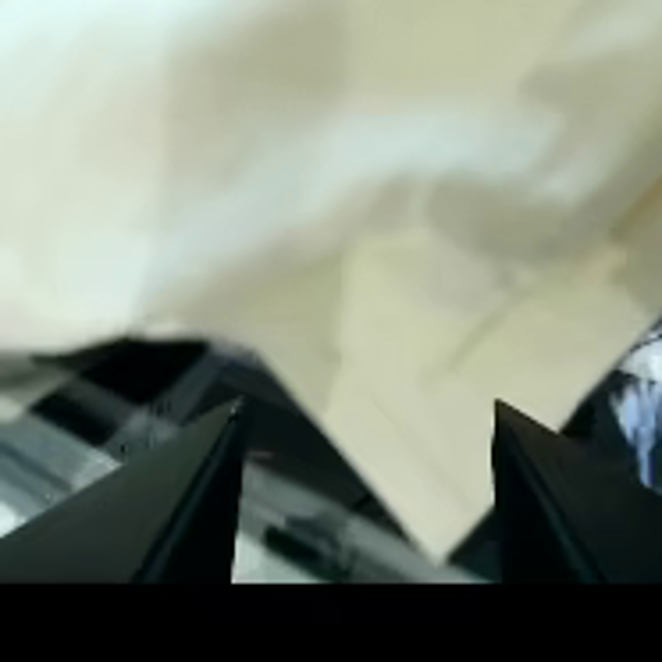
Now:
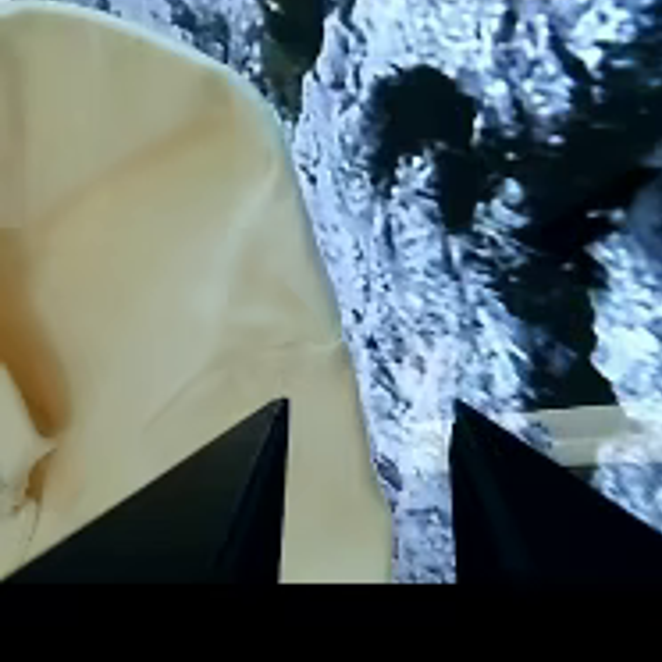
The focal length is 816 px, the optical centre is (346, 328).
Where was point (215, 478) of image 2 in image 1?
on the gripper
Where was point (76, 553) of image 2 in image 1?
on the gripper
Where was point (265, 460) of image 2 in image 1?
on the gripper
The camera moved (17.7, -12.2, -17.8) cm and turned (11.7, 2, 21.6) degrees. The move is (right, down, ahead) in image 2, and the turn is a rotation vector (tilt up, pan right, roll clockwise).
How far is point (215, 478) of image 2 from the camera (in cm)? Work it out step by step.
Match in image 1: it moves with the camera, so can't triangulate
Estimated depth ≈ 12.9 cm
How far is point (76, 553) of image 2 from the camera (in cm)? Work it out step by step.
Match in image 1: it moves with the camera, so can't triangulate
Estimated depth ≈ 10.6 cm
